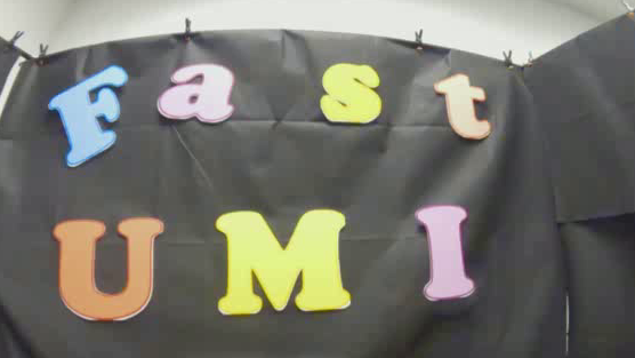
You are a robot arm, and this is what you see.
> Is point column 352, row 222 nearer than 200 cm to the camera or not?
yes
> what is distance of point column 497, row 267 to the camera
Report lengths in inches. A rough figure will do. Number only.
38
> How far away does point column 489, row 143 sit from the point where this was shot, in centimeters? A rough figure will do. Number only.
114
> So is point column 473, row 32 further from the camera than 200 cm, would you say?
no
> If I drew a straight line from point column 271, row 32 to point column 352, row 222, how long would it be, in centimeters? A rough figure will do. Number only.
83
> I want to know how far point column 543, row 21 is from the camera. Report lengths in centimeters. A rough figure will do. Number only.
143
